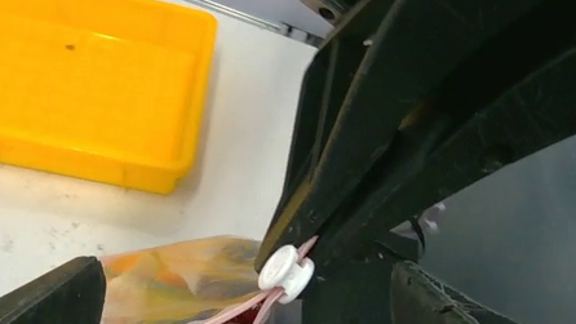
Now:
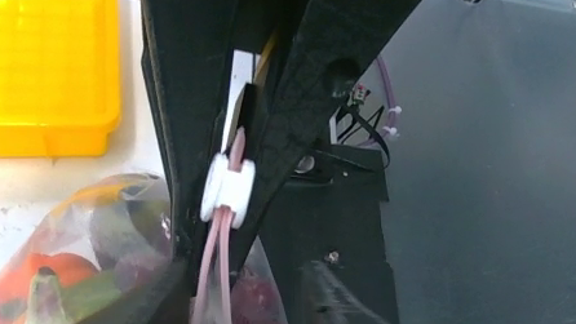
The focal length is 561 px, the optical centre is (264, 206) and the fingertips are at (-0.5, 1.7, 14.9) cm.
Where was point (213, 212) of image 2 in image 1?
[269, 289]
